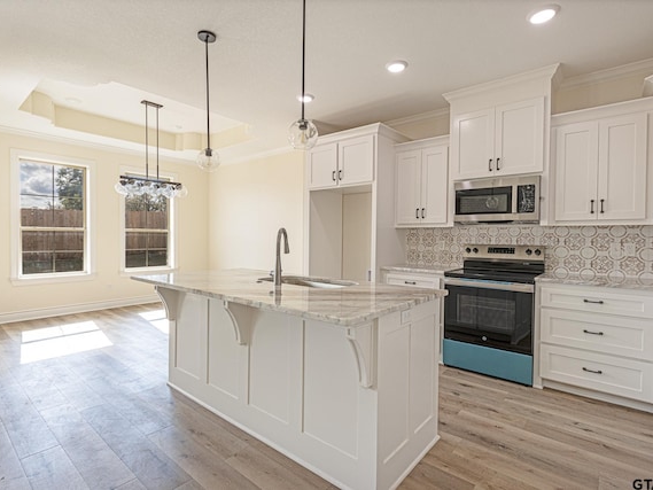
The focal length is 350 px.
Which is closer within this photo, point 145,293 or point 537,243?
point 537,243

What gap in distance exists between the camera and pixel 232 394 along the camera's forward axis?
2.42 m

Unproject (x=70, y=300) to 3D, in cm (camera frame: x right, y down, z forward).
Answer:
(-401, 86, 550)

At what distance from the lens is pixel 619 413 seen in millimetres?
2614

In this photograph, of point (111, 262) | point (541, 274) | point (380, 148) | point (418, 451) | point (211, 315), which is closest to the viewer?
point (418, 451)

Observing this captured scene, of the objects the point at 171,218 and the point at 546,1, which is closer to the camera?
the point at 546,1

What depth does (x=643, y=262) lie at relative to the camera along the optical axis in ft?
9.79

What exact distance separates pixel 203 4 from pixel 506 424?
3.40 meters

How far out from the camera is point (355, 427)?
69.8 inches

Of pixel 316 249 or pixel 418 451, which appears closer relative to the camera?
pixel 418 451

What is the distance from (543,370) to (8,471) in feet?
12.2

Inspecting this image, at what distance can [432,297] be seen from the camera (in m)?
2.02

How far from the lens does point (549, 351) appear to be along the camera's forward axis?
2.97 metres

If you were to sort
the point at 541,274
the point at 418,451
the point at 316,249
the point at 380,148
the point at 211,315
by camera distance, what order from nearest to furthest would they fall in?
1. the point at 418,451
2. the point at 211,315
3. the point at 541,274
4. the point at 380,148
5. the point at 316,249

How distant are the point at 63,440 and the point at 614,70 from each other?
4.95 meters

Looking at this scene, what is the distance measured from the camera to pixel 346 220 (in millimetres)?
4863

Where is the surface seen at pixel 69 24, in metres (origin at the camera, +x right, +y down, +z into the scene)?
(-1.76, -1.51, 2.41)

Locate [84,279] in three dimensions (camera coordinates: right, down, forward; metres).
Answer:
(-3.88, 0.55, 5.63)

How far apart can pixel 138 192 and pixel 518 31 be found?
11.8 ft

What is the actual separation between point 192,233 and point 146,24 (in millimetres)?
4938

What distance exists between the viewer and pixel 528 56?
2799 mm

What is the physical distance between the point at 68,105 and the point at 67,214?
1704 millimetres

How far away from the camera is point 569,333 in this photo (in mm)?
2889
